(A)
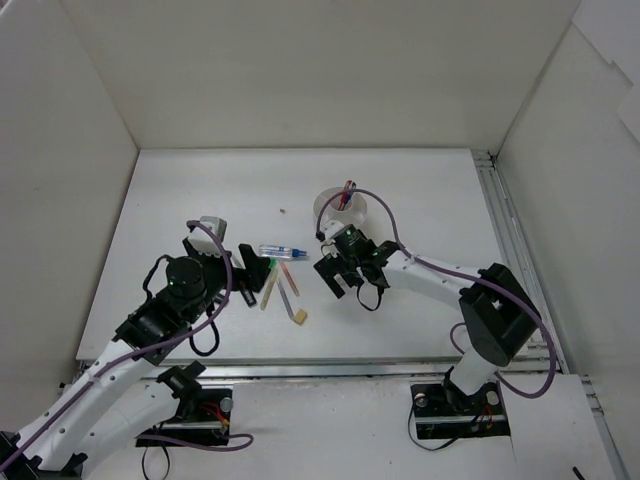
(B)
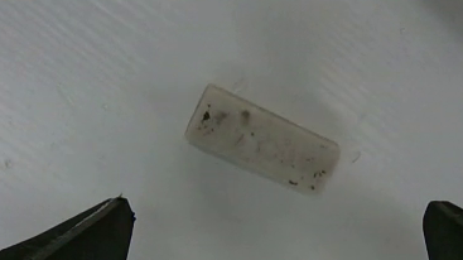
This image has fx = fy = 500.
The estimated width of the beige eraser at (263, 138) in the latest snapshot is 2.3 cm.
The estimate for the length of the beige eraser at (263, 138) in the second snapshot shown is 5.7 cm.
